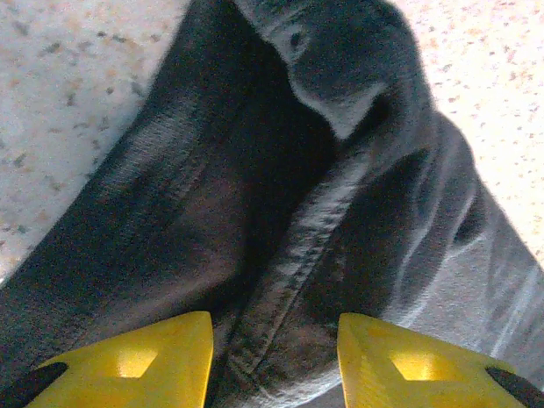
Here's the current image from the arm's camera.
For pixel x=82, y=327 versus pixel x=517, y=127, closer to the camera is pixel x=82, y=327.
The real-world distance between the black t-shirt near x=254, y=215 and pixel x=344, y=81 is approximately 2.1 inches.
The black t-shirt near x=254, y=215 has a depth from the camera of 4.5 inches.
The scene depth at pixel x=270, y=79 is 4.1 inches.
Pixel x=96, y=96 has a depth from the camera of 3.4 inches.
The camera is separated from pixel x=344, y=81 by 3.1 inches.
The distance from the camera to pixel x=197, y=156 is 3.9 inches.
